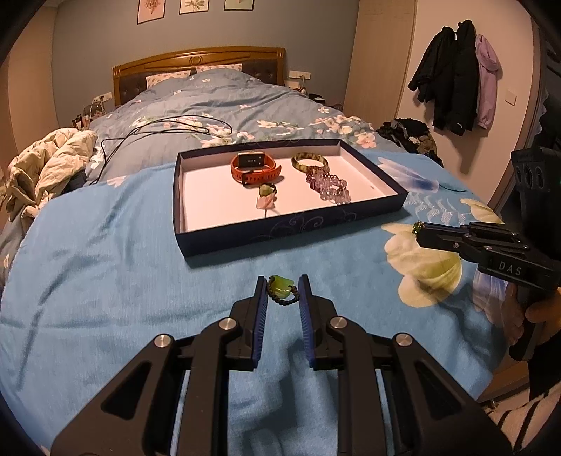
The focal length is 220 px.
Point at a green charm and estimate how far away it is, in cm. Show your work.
Pixel: (281, 287)
Edge pixels: (271, 284), (291, 291)
Size in the image = √((291 − 271)² + (291 − 284)²) = 21 px
Real size ≈ 1.2 cm
Distance = focal length × real size / size in the image = 220 × 1.2 / 21 = 12.6 cm
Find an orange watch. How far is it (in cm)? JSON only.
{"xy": [252, 171], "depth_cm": 28.0}
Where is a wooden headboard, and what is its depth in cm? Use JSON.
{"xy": [263, 64], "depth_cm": 173.3}
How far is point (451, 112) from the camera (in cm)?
97.2
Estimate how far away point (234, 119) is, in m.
0.874
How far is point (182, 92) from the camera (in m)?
1.135
